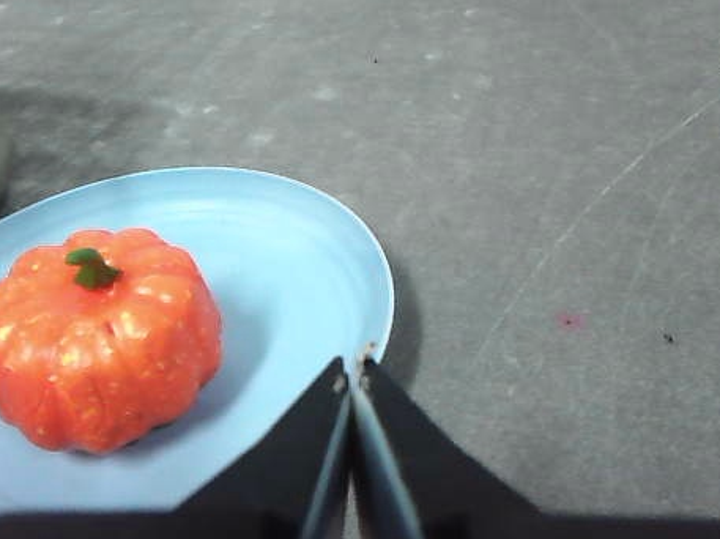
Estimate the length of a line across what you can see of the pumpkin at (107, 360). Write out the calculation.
Physical size ≈ 7.4 cm
Edge pixels: (51, 246), (144, 434)
Size in the image = √((144 − 51)² + (434 − 246)²) = 210 px
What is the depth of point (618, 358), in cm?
26.9
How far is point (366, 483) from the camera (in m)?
0.106
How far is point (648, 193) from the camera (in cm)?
34.7
